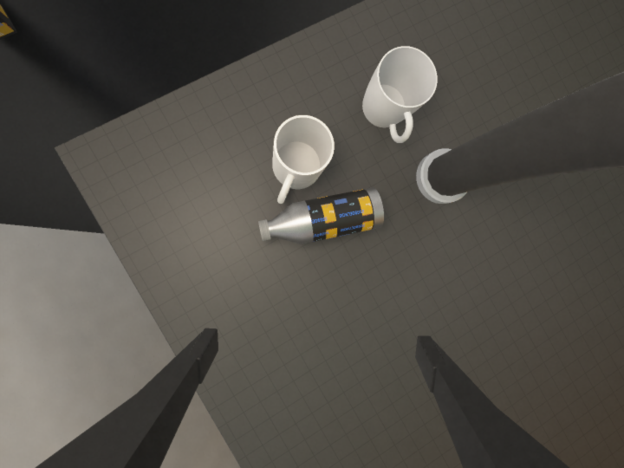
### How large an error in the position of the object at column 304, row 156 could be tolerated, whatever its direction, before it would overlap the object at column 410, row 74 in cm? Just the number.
9.5

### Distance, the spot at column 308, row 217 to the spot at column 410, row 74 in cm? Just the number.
27.4

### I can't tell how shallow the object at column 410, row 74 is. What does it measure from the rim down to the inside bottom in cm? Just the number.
9.6

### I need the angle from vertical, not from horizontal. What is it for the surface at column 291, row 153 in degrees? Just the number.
90

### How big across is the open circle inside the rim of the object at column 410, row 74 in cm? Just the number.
8.3

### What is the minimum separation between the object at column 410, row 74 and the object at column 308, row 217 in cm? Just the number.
8.0

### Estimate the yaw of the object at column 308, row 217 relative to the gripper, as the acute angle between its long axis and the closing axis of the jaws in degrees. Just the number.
14

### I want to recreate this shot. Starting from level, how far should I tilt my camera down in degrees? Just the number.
82

